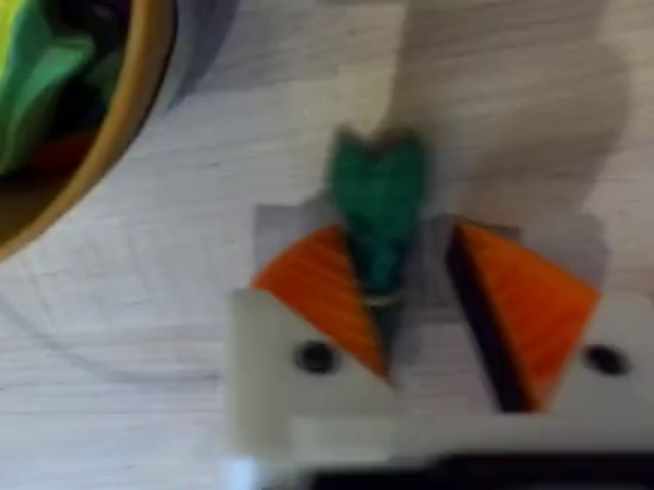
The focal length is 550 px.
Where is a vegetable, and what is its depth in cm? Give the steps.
Position in the image: (377, 209)
Endpoints: (376, 137), (376, 297)
Apparent size = 297 − 137 = 160 px
Physical size ≈ 5.7 cm
Depth = focal length × physical size / apparent size = 550 × 5.7 / 160 = 19.6 cm
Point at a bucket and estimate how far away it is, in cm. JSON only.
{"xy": [130, 124], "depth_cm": 10.8}
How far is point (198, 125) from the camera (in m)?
0.198
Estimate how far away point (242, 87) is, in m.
0.191
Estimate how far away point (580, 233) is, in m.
0.195
